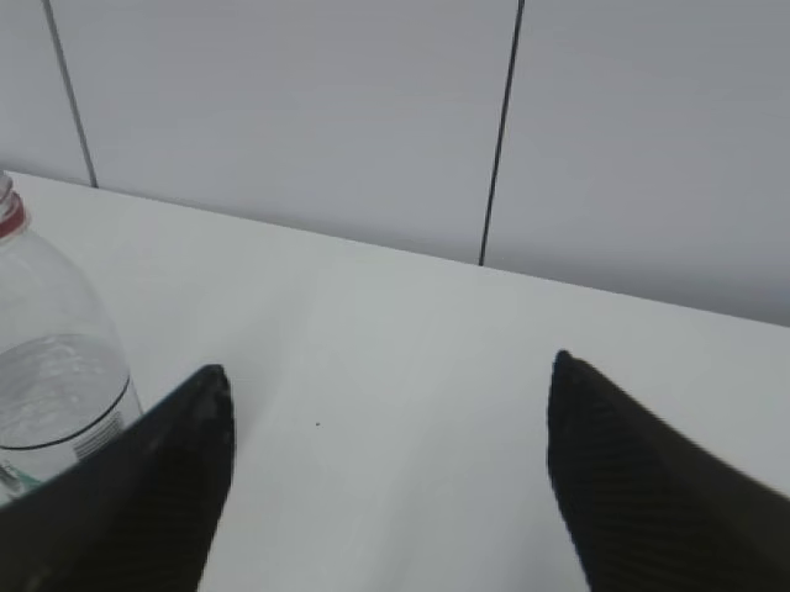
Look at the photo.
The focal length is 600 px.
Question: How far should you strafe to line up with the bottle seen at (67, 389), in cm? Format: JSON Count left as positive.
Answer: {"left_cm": 12.4}

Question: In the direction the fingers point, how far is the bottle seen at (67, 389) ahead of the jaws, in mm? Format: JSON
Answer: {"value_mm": 101}

